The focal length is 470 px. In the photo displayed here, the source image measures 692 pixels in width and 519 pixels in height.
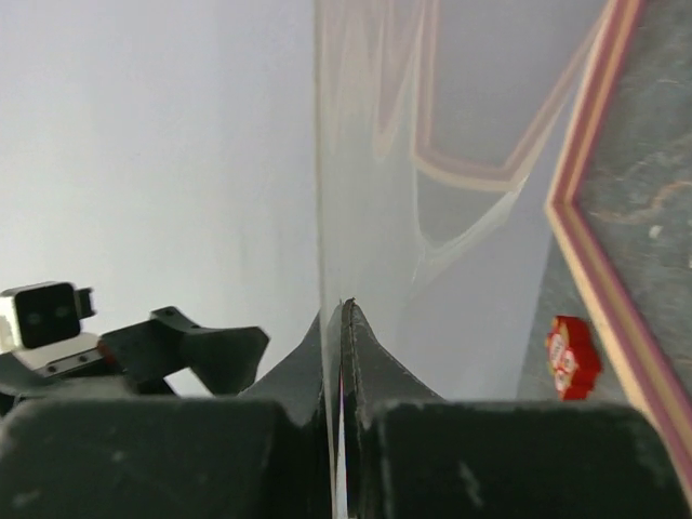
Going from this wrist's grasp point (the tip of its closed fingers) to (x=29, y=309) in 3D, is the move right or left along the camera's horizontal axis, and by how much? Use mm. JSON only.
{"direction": "left", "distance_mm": 215}

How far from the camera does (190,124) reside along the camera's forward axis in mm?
588

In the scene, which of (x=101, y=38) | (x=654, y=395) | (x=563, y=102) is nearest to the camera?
(x=654, y=395)

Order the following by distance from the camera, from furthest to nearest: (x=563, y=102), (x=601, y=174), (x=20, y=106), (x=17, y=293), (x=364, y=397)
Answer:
(x=20, y=106), (x=563, y=102), (x=601, y=174), (x=17, y=293), (x=364, y=397)

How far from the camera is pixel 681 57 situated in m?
0.293

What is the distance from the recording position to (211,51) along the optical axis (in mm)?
552

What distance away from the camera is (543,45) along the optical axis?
0.500 meters

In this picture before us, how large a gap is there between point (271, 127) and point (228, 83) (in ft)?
0.234

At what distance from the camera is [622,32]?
1.198ft

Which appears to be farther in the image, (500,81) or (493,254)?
(493,254)

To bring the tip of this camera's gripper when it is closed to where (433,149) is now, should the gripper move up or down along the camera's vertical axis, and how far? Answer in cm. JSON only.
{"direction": "up", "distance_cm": 15.0}

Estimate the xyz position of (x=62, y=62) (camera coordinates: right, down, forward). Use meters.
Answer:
(-0.353, -0.246, 0.578)

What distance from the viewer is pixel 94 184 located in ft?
2.079

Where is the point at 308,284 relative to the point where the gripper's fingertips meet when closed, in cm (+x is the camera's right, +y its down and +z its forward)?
(-5.0, 1.8, 50.2)

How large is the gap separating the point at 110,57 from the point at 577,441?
2.196 ft

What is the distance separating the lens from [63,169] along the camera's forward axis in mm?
631

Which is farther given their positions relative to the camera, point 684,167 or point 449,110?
point 449,110

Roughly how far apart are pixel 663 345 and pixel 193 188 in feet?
1.773

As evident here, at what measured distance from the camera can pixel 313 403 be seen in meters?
0.072

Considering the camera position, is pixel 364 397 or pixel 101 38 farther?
pixel 101 38

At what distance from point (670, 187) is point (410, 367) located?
1.454 ft

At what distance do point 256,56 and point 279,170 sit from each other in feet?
0.443

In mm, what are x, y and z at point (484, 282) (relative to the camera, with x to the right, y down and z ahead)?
(181, 30, 607)

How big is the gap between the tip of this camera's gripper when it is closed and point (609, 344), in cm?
24.2

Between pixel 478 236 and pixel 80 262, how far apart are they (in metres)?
0.564

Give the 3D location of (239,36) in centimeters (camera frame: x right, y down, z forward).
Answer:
(-12.3, -26.0, 54.2)

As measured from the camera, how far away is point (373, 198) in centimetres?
59.5
